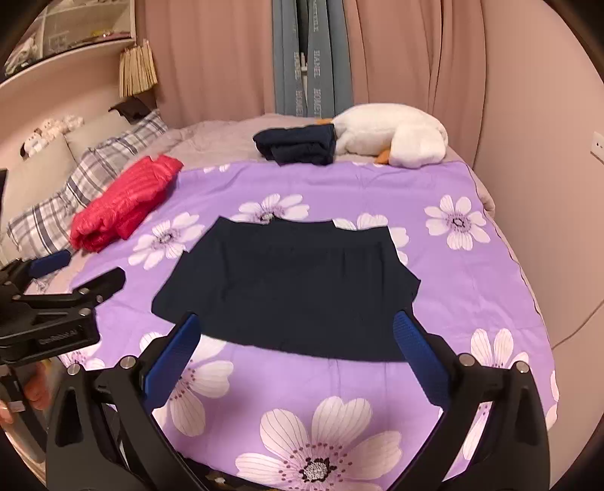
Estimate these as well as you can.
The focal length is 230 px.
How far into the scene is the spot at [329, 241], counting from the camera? Roughly 56.6 cm
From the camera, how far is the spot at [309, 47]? Roughly 101.0 cm
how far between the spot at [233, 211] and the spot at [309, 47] Roughly 113.6 cm
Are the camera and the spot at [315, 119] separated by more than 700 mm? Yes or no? Yes
